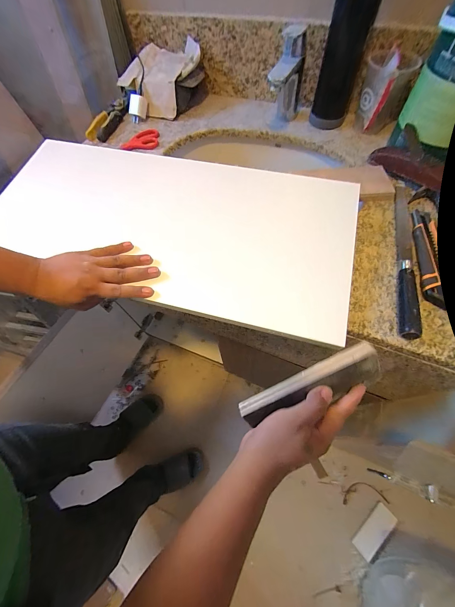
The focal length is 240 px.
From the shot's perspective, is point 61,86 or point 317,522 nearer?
point 61,86

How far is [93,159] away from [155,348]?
921 mm

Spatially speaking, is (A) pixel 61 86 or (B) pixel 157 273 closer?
(B) pixel 157 273

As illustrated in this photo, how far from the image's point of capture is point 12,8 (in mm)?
676

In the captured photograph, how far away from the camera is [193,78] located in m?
0.615

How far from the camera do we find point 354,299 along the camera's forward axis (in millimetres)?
368

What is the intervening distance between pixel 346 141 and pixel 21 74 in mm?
1059

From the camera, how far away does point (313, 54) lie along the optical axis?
0.540 meters

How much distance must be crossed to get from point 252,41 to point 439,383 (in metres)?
0.819

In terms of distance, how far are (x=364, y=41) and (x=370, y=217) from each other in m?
0.371

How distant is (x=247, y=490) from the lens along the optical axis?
24.3 cm

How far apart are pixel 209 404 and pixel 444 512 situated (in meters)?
1.094

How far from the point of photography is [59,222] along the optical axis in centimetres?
65.7

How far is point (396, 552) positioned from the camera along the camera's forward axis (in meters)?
0.875

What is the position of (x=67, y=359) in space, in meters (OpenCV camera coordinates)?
(-0.538, 0.188, 0.806)

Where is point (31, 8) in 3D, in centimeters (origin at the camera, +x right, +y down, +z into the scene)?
(-53.2, -80.0, 65.0)

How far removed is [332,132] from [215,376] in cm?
102.9

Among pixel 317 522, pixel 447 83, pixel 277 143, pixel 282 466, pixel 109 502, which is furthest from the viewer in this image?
pixel 317 522

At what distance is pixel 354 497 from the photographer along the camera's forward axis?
94.7 cm

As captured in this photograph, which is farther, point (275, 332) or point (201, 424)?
point (201, 424)

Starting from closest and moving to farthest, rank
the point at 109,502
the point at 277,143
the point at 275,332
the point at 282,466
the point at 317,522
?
the point at 282,466
the point at 275,332
the point at 277,143
the point at 109,502
the point at 317,522

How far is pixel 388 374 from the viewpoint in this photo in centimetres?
42.7

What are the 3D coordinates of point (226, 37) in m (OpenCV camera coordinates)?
(-0.002, -0.649, 0.585)
